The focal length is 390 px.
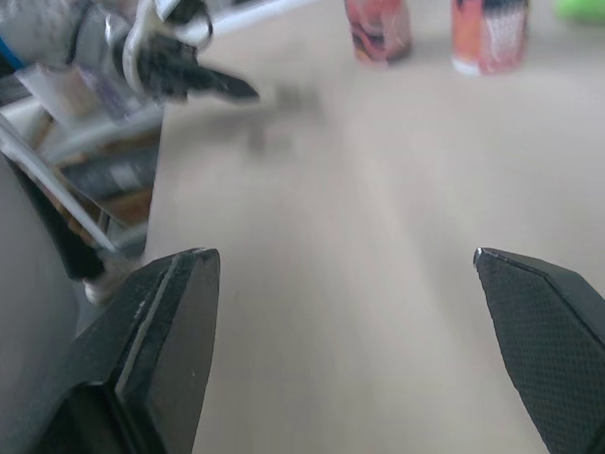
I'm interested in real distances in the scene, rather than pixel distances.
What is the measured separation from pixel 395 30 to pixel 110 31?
278 mm

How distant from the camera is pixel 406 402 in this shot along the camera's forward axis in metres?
0.169

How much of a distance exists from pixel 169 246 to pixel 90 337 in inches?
9.54

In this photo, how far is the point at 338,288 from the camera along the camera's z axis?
0.223 metres

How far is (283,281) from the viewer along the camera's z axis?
238mm

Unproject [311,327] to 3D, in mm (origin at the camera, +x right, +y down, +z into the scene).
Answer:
(4, 53, 210)

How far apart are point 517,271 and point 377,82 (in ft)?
1.123

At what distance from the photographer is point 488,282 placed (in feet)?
0.312

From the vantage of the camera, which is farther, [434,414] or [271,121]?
[271,121]

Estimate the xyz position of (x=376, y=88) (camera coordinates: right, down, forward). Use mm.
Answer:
(71, -134, 378)

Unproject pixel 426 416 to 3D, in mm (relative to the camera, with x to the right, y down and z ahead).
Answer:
(51, 79, 162)

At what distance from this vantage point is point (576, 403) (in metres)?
0.064

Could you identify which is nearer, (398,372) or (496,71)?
(398,372)

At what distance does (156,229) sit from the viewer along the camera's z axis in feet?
1.036

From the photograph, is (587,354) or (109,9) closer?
(587,354)

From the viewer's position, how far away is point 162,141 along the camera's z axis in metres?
0.423

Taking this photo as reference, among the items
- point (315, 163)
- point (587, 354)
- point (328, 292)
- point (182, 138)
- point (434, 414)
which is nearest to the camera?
point (587, 354)

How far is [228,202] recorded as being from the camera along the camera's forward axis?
1.023 feet

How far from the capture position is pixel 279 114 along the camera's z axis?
0.394m

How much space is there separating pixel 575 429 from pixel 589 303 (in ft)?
0.069

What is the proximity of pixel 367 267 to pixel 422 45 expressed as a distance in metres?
0.302

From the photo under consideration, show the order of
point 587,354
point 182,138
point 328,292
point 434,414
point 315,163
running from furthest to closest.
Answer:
point 182,138 → point 315,163 → point 328,292 → point 434,414 → point 587,354

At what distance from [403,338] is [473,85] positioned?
0.251m
